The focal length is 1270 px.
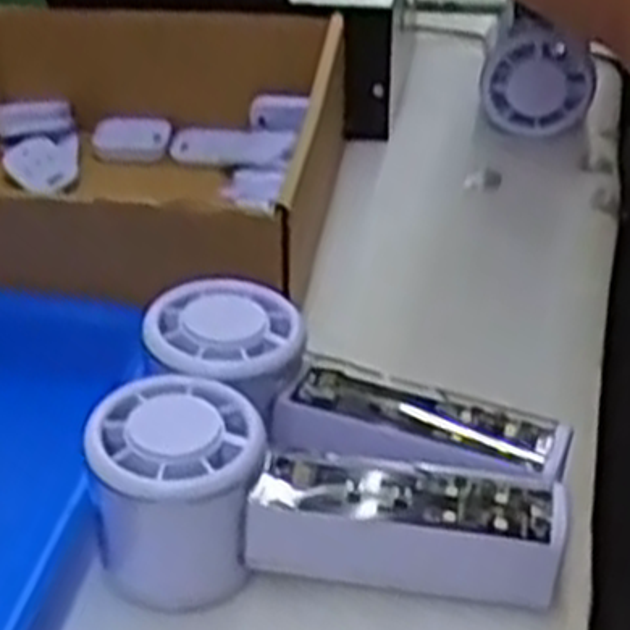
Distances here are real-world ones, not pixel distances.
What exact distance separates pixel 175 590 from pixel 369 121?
344 millimetres

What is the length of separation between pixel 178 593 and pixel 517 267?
0.268 metres

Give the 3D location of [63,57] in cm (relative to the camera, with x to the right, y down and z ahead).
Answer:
(-13.5, -13.8, 68.3)

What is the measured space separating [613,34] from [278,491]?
32.4cm

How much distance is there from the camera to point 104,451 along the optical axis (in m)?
0.401

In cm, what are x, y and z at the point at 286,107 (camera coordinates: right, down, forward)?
(-1.5, -10.6, 65.6)

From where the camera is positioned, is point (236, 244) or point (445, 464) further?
point (236, 244)

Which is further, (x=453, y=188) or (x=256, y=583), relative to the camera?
(x=453, y=188)

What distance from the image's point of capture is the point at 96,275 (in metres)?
0.528

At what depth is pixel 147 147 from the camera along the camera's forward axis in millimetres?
689

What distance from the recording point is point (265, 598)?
1.377 feet

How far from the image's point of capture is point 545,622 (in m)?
0.411

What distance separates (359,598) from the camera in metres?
0.416

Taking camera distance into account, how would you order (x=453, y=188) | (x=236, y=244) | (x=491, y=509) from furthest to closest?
(x=453, y=188) → (x=236, y=244) → (x=491, y=509)

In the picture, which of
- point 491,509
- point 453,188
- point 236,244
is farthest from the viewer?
point 453,188

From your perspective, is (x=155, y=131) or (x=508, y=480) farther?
(x=155, y=131)

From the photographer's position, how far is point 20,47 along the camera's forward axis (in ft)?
2.236

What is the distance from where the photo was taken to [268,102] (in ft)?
2.172

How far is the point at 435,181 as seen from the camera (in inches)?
26.10

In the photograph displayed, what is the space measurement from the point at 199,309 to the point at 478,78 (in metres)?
0.324

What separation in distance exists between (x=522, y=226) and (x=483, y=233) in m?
0.020

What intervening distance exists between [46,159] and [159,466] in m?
0.308

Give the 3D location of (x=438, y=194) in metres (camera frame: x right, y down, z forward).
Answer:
(0.062, -0.061, 0.653)
